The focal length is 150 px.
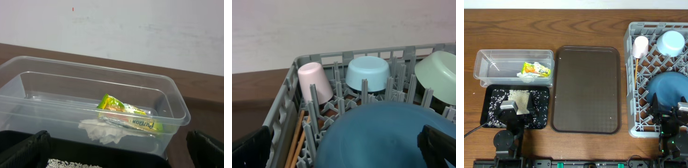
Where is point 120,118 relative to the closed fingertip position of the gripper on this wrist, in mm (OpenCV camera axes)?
(10, 19, 136)

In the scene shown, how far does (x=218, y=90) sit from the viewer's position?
50.2 cm

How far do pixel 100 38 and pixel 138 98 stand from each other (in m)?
0.33

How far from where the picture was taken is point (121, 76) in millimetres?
315

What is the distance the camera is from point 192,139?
89mm

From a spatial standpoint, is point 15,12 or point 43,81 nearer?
point 43,81

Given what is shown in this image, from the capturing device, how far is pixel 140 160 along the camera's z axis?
0.23 m

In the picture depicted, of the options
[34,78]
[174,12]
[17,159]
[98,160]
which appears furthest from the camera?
[174,12]

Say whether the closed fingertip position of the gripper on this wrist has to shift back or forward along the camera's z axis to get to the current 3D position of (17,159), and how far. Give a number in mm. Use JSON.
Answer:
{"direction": "back", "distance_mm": 28}

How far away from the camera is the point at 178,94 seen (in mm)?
259

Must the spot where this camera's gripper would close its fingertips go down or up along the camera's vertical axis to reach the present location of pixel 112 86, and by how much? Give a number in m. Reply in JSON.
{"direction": "up", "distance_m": 0.029}

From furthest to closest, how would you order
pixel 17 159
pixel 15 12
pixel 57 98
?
pixel 15 12 > pixel 57 98 > pixel 17 159

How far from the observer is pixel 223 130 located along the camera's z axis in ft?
1.11

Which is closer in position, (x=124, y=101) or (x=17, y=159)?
(x=17, y=159)

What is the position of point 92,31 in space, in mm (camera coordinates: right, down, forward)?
(-74, -196, 574)

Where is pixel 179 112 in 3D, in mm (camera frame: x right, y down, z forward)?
(105, 44, 230)

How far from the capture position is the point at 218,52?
561mm

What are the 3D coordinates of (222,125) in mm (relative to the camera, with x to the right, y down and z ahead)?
(269, 100, 353)

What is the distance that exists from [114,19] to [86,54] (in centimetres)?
17.6

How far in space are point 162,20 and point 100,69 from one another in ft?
1.17

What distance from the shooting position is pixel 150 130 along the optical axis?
0.24 metres

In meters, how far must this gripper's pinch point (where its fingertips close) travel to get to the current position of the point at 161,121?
0.12

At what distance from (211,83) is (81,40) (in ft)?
1.70

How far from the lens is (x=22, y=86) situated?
0.33 meters

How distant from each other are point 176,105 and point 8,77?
0.31 metres

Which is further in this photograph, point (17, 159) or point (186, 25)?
point (186, 25)

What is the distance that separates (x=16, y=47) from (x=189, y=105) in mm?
665
